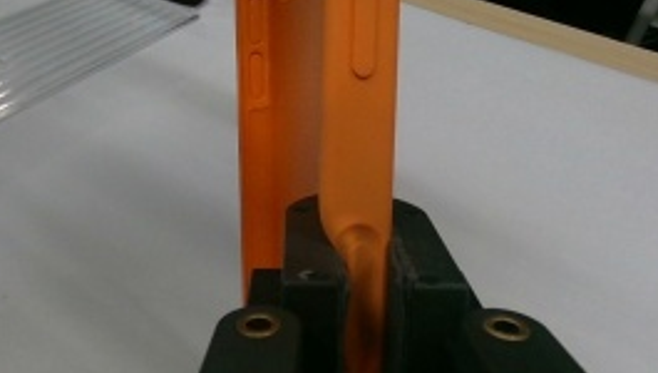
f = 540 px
the spot at <403, 162> distance to camera: 10.6 in
distance camera to the spot at <269, 113>: 5.2 in
the spot at <592, 371> distance to camera: 7.6 in
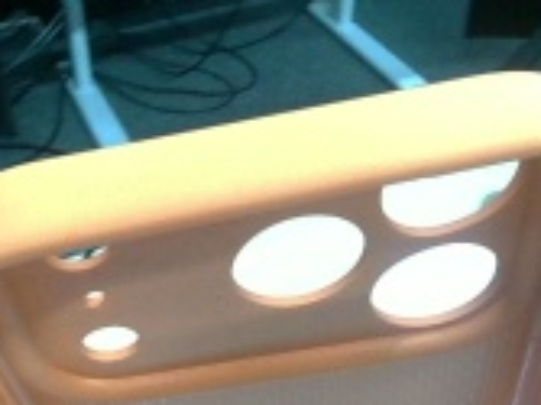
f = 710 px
the phone case at <296, 328> distance to camera: 3.5 in
distance camera to the spot at <121, 192>: 2.5 in
the spot at <315, 231> distance to camera: 19.3 in
